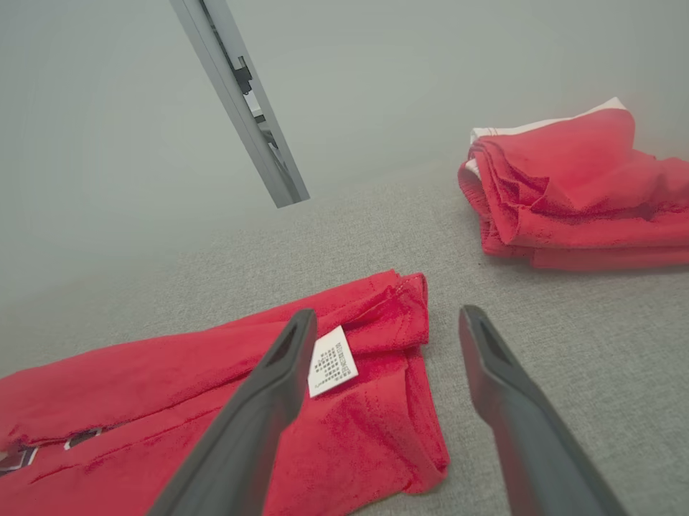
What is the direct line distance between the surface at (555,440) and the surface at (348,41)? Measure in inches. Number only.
25.1
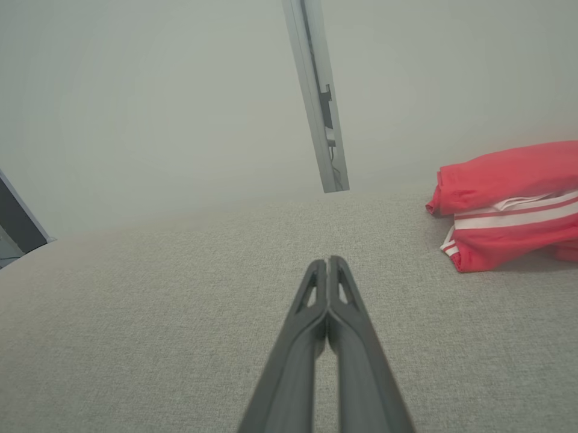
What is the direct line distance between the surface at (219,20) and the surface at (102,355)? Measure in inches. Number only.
26.3
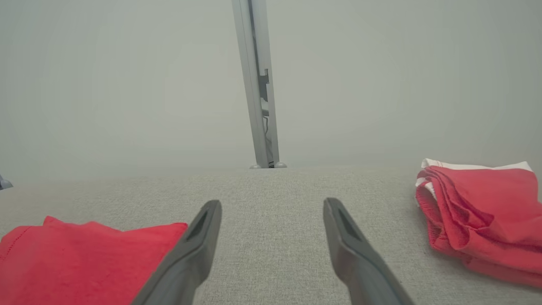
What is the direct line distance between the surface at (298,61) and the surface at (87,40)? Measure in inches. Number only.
21.4
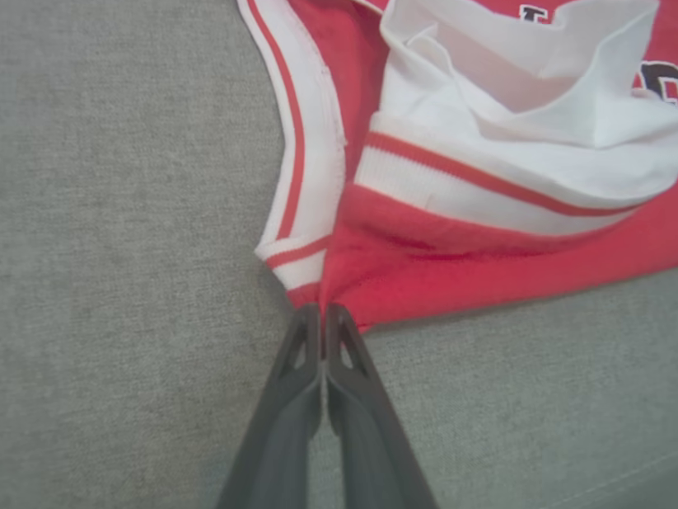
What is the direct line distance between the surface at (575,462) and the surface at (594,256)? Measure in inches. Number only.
3.2
